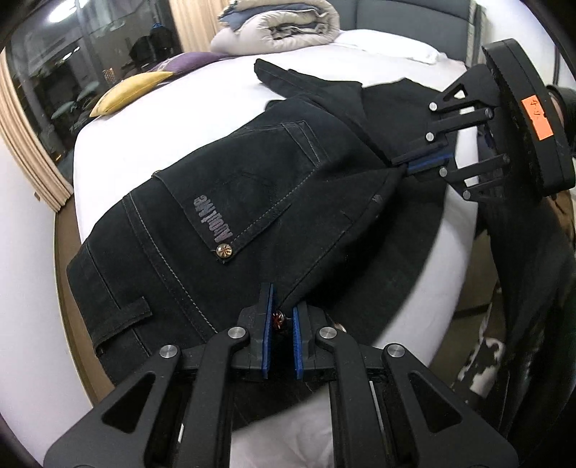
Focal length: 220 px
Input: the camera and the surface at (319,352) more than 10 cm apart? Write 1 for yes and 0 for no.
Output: 0
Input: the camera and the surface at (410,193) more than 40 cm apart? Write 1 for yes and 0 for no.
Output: 0
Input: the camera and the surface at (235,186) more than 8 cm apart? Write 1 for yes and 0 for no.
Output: 1
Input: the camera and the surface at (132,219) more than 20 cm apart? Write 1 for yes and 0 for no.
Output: 0
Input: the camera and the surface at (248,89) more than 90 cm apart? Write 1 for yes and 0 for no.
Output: 0
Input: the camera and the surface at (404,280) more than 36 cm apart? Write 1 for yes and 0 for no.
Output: 0
